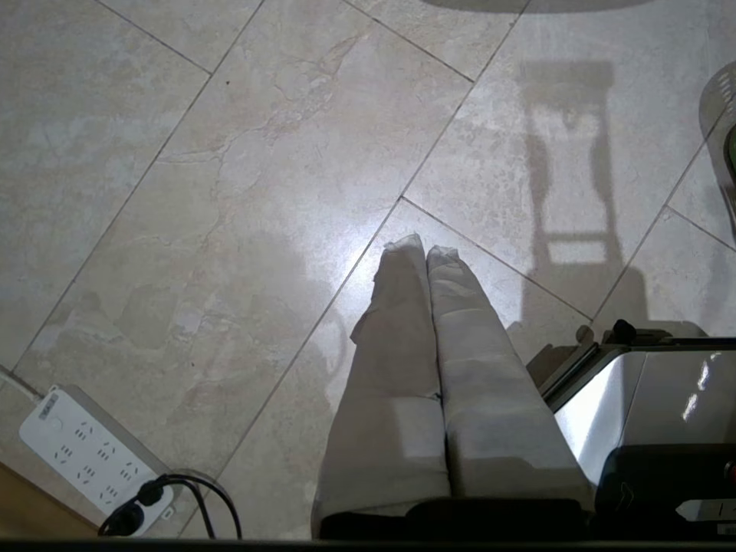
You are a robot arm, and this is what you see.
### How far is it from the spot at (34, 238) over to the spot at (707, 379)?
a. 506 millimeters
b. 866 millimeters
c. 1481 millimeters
b

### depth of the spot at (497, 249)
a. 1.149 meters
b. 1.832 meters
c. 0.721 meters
c

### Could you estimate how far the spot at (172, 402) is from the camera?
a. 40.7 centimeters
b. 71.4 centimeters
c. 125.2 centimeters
b

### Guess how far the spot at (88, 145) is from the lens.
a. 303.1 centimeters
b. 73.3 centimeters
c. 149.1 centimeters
b

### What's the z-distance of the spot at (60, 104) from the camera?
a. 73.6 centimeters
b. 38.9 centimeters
a

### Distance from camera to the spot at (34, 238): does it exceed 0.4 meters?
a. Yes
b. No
a

